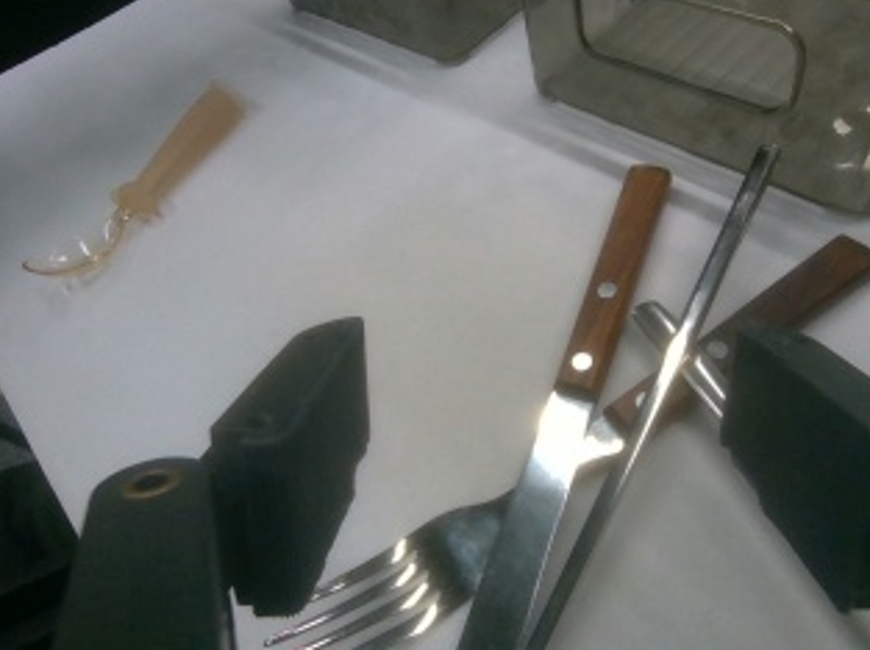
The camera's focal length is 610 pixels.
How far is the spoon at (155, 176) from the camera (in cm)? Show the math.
True size ≈ 12.0 cm
Endpoints: (52, 274), (238, 99)
Apparent size = √((238 − 52)² + (274 − 99)²) = 255 px
Distance from the camera = focal length × true size / apparent size = 610 × 12.0 / 255 = 28.7 cm
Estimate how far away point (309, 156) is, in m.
0.28
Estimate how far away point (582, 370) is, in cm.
17.8
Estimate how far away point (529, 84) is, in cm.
28.1
